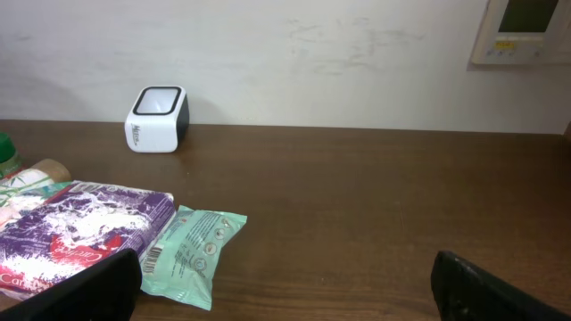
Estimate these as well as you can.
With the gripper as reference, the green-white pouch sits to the left.
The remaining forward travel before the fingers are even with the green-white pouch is twelve centimetres.
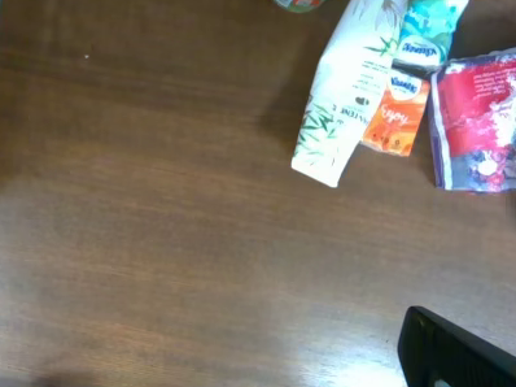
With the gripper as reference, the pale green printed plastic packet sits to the right.
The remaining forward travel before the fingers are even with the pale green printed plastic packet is thirty-five centimetres.
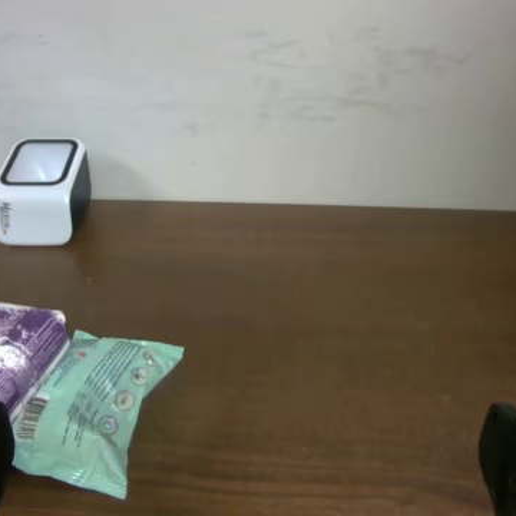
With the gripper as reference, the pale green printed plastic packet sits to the left.
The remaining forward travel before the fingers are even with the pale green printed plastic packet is thirteen centimetres.
